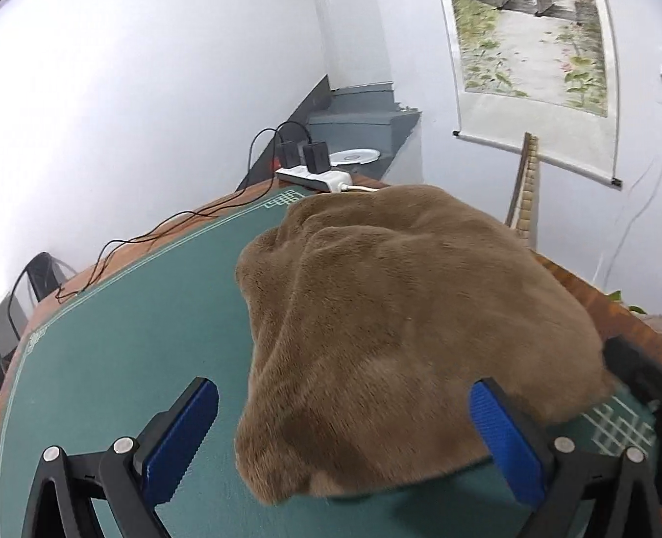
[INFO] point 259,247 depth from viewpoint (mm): 247
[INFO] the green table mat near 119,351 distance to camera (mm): 320
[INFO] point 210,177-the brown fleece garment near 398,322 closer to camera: brown fleece garment near 398,322
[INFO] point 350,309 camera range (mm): 169
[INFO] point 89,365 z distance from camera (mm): 308
